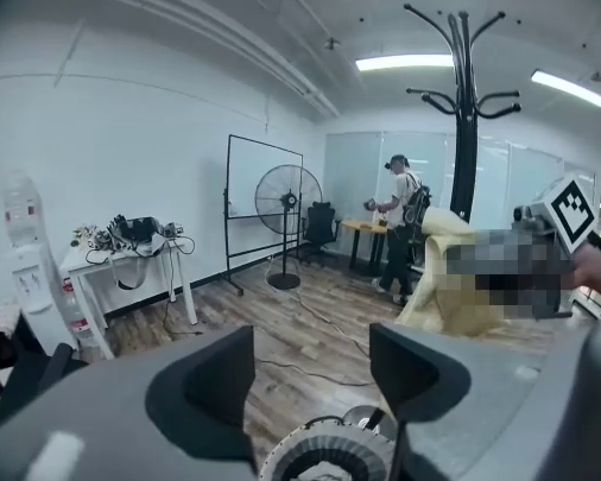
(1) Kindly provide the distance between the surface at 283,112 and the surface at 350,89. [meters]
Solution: They're about 1.48 metres apart.
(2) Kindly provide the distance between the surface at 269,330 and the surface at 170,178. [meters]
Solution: They're about 1.68 metres apart.
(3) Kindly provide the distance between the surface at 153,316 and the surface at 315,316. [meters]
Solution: They're about 1.53 metres apart.
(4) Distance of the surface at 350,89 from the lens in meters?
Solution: Approximately 2.71 metres.
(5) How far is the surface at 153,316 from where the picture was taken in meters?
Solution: Maybe 1.34 metres.
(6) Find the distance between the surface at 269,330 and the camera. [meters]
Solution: About 1.39 metres from the camera.
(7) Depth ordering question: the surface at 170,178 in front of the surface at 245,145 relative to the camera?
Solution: yes
